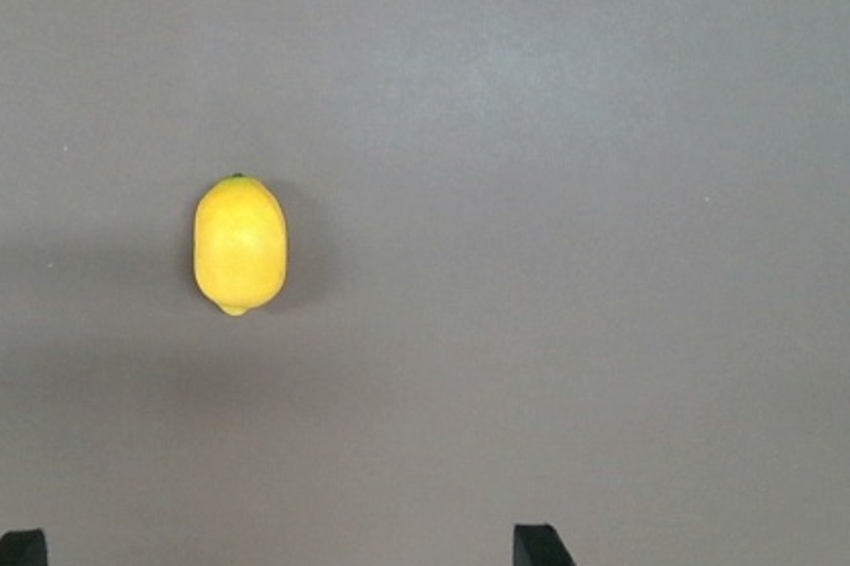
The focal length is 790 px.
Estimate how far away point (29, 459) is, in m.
0.577
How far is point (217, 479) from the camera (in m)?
0.576
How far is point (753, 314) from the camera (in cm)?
54.9
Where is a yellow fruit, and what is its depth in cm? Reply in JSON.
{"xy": [239, 239], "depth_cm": 48.6}
